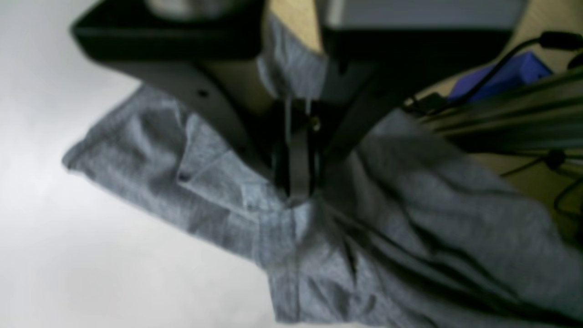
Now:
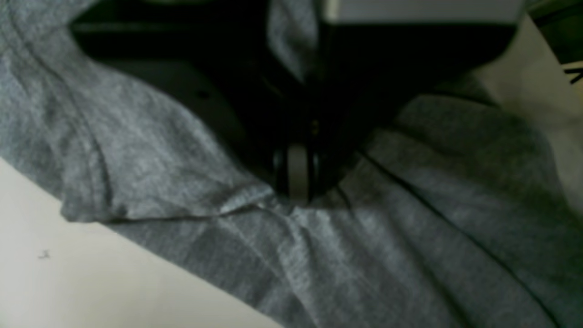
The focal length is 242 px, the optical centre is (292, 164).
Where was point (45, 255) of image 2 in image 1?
out of view
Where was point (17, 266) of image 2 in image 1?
out of view
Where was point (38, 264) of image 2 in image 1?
out of view
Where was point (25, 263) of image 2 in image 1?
out of view
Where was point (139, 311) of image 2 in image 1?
out of view
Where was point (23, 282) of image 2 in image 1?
out of view
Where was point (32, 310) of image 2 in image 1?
out of view
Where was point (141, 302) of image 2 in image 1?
out of view
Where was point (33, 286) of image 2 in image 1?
out of view
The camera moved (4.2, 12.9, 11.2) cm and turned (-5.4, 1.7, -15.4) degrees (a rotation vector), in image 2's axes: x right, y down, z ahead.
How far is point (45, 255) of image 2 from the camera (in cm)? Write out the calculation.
In image 1: out of view, so can't triangulate
Depth: about 12.7 cm
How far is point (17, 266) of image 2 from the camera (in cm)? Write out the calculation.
In image 1: out of view, so can't triangulate
Depth: about 12.7 cm
